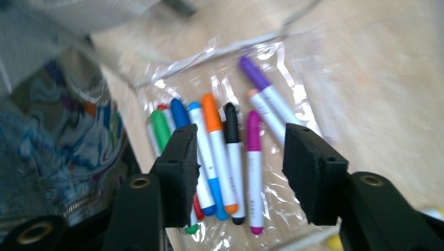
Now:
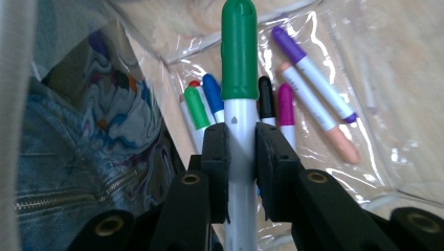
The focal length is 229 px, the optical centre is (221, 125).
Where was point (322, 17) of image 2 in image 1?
[286, 49]
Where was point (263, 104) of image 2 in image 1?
[228, 129]
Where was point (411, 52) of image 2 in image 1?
[363, 86]
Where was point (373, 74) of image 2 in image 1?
[331, 104]
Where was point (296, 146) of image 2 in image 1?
[264, 172]
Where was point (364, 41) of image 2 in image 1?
[324, 74]
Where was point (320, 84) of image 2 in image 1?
[284, 112]
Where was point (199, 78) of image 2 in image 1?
[167, 102]
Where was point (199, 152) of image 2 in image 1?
hidden
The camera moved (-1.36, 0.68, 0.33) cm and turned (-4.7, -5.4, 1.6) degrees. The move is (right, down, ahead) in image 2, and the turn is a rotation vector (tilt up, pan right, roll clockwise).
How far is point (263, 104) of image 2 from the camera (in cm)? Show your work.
Match in image 1: (228, 129)
Lens distortion: small
Without the rotation = (228, 129) rotated by (4.7, 5.4, -1.6) degrees = (250, 110)
Disparity in x = 250 - 263 = -13 px
Pixels from centre = 250 - 221 = 29 px
Depth = (focal length · move right - pixels from centre · move ahead) / disparity = (229 · (-1.36) - 29 · 0.33) / (-13) = (-311.44 - 9.57) / (-13) = -321.01 / (-13) = 24.7 cm
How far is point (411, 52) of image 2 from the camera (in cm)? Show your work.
Match in image 1: (363, 86)
Lens distortion: small
Without the rotation = (363, 86) rotated by (4.7, 5.4, -1.6) degrees = (396, 58)
Disparity in x = 396 - 411 = -15 px
Pixels from centre = 396 - 221 = 175 px
Depth = (focal length · move right - pixels from centre · move ahead) / disparity = (229 · (-1.36) - 175 · 0.33) / (-15) = (-311.44 - 57.75) / (-15) = -369.19 / (-15) = 24.6 cm
